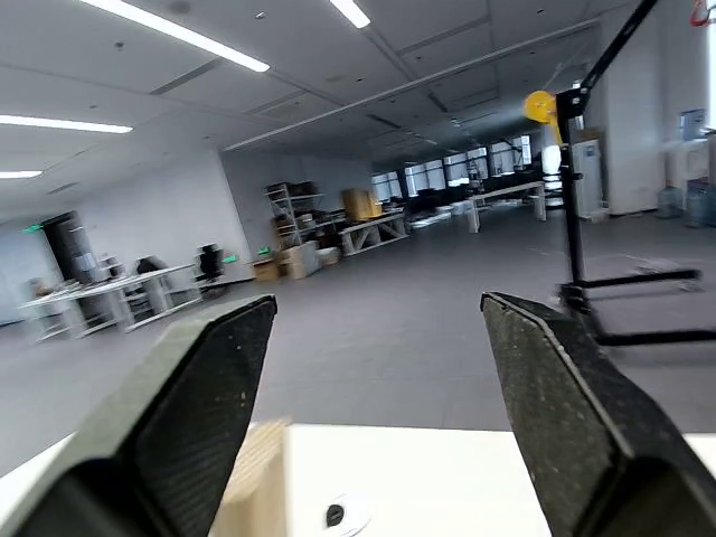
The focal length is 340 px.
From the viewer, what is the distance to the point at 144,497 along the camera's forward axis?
6.3 cm

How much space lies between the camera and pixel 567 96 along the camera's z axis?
1642 mm

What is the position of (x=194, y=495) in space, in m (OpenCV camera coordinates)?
(-0.037, 0.044, 0.071)

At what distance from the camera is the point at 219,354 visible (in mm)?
71

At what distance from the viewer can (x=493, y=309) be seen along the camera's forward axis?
0.307 feet

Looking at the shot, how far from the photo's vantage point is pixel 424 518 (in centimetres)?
33.0

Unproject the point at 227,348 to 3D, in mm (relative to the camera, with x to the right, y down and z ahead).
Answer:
(-31, 14, 74)

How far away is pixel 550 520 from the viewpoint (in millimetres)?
74

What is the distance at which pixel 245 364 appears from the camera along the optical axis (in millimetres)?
81

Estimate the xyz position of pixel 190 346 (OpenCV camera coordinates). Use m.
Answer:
(-0.035, 0.012, 0.065)

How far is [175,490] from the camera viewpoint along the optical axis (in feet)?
0.23

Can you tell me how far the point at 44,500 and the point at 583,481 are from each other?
0.10 meters

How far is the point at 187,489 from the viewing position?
0.230 ft

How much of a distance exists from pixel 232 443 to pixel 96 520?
0.03m

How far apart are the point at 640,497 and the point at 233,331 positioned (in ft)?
0.29
